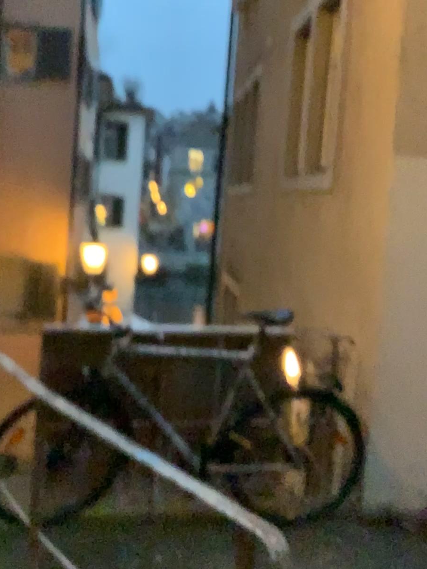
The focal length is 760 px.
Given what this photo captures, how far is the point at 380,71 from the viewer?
3.94m

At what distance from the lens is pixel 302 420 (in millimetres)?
3798

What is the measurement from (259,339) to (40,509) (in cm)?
130

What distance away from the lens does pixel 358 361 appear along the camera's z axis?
13.2 ft

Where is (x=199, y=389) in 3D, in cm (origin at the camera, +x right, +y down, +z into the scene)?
(-7, 52, 384)

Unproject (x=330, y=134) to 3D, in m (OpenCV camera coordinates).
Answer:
(0.75, -0.95, 4.78)

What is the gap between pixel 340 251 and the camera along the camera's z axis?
4.55 m

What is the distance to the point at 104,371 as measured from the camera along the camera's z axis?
11.9 ft

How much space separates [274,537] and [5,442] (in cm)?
194

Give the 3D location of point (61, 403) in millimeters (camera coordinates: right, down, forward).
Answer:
(-479, 375, 2456)

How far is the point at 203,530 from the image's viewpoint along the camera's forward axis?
3.72 meters

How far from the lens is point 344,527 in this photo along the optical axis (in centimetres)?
377

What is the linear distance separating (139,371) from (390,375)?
4.10 feet

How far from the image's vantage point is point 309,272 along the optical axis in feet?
15.9

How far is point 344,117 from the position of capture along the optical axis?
15.3ft
